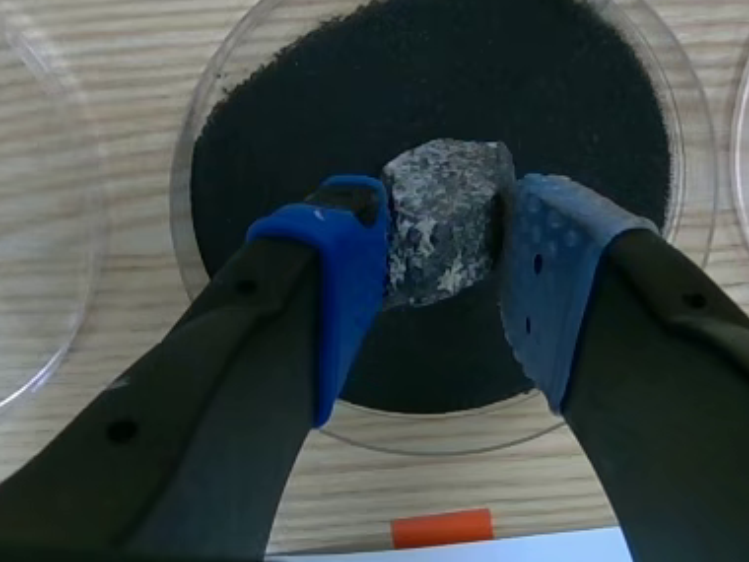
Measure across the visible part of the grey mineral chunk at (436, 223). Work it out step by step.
Physical size ≈ 2.0 cm
Edges: (393, 224), (500, 222)
Size in pixels = sqrt((500 - 393)^2 + (224 - 222)^2) = 107 px
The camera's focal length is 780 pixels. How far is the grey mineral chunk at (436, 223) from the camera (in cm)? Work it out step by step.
Depth = focal length * physical size / size in pixels = 780 * 2.0 / 107 = 14.6 cm
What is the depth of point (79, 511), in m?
0.067
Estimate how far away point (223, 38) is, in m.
0.134
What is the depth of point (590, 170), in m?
0.141
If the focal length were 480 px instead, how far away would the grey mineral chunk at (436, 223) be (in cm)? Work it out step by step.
Depth = focal length * physical size / size in pixels = 480 * 2.0 / 107 = 9.0 cm
